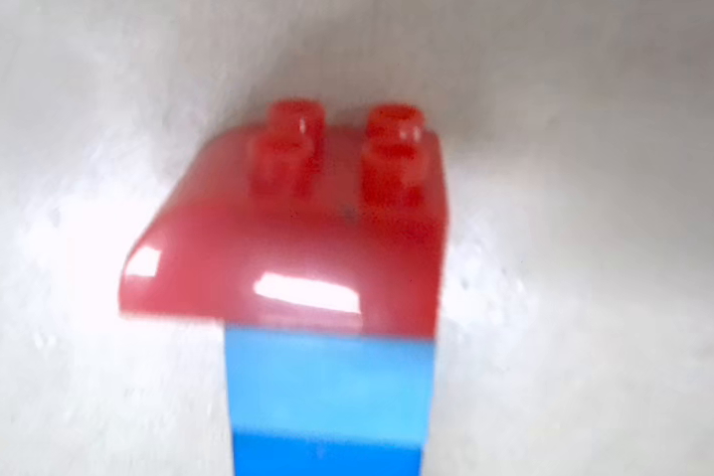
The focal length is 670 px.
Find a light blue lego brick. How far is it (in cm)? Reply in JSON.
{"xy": [307, 388], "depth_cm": 10.4}
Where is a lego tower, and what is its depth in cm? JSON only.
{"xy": [293, 238], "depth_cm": 9.1}
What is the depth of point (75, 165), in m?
0.127
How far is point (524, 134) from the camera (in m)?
0.117
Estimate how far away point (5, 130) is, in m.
0.125
